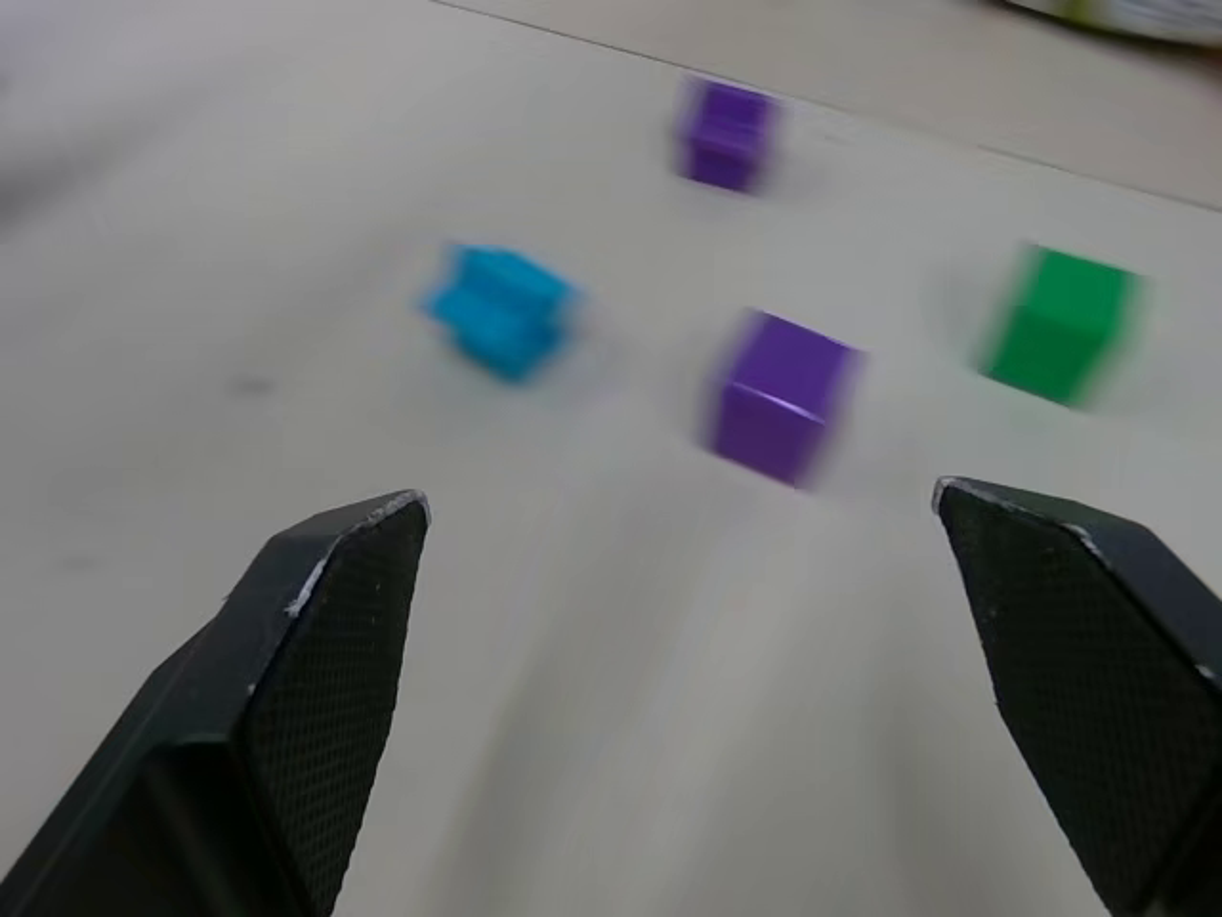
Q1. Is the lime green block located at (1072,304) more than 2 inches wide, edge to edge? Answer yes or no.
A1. no

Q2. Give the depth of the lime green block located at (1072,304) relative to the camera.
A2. around 0.19 metres

